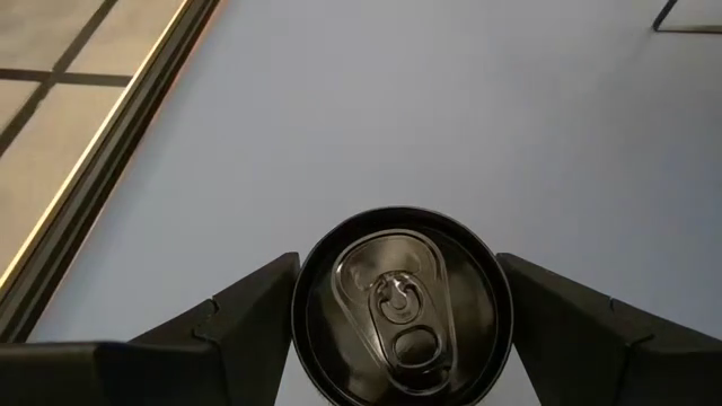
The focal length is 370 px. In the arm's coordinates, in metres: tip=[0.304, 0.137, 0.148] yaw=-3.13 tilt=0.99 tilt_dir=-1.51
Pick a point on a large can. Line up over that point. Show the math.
Large can: pixel (402, 309)
Where the gripper would land: (398, 270)
Gap right in the picture ≈ 0.000 m
Gap up in the picture ≈ -0.015 m
Picture right, in the arm's axes = (cos(yaw), sin(yaw)) = (cos(-3.13), sin(-3.13)) = (-1.000, -0.012)
Picture up, in the arm's axes = (-sin(yaw), cos(yaw)) = (0.012, -1.000)
Move = gap right × picture right + gap up × picture up = 0.000 × (-1.000, -0.012) + (-0.015) × (0.012, -1.000) = (0.000, 0.015) m
Goal = tip + move = (0.304, 0.137) + (0.000, 0.015) = (0.304, 0.152) m
Length of the move = √(0.000² + 0.015²) = 0.015 m
Lined up to begin with (within 0.02 m)? 0.015 < 0.02, so yes
